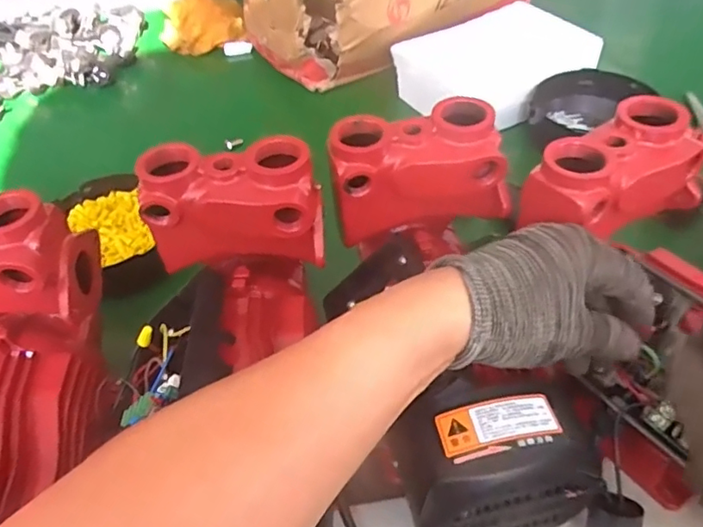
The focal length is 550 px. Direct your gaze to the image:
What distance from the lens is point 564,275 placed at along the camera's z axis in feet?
0.96

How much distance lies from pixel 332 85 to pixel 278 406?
0.62 m

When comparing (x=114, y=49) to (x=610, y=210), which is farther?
(x=114, y=49)

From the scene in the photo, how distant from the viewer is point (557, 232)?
0.31 m

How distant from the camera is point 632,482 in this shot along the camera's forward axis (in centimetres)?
40.6

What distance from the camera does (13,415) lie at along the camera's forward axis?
0.34m

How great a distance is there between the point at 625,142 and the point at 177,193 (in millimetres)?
289

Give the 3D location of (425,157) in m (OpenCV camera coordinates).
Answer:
(0.049, -0.071, 0.367)

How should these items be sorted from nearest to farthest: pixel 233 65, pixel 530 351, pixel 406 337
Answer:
pixel 406 337
pixel 530 351
pixel 233 65

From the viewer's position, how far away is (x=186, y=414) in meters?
0.25

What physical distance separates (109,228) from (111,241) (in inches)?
1.06

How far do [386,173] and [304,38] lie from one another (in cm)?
43.1

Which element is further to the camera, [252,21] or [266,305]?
[252,21]

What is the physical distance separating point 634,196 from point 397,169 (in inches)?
5.98

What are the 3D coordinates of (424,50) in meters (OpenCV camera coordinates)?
(0.092, -0.269, 0.697)

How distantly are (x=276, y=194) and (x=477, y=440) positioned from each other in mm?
195

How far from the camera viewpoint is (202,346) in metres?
0.35

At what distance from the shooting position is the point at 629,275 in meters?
0.32

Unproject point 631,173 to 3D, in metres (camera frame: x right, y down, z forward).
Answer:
(0.172, -0.055, 0.344)

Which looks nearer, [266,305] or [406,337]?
[406,337]

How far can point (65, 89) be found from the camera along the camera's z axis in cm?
80.3

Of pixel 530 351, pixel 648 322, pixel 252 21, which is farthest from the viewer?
pixel 252 21

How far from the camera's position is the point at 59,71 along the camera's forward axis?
79.5 centimetres
